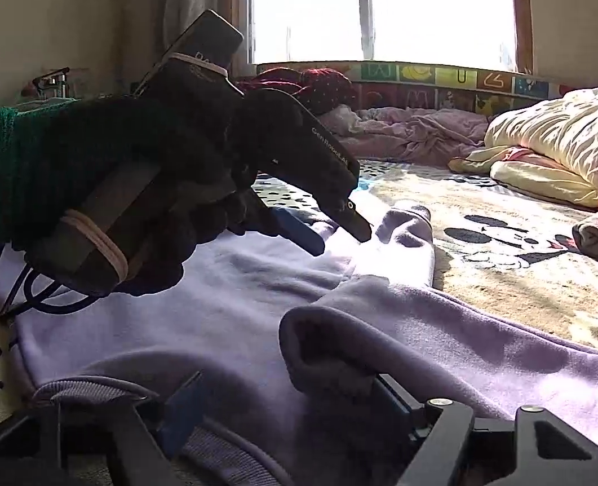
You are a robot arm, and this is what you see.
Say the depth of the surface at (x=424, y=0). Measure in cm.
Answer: About 167.5 cm.
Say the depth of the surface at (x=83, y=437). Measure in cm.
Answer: About 7.2 cm.
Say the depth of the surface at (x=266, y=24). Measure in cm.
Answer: About 200.5 cm.
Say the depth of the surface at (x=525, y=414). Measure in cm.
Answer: About 7.8 cm.
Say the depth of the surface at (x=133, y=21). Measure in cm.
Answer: About 211.0 cm.
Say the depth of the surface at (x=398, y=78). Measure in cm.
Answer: About 174.2 cm.
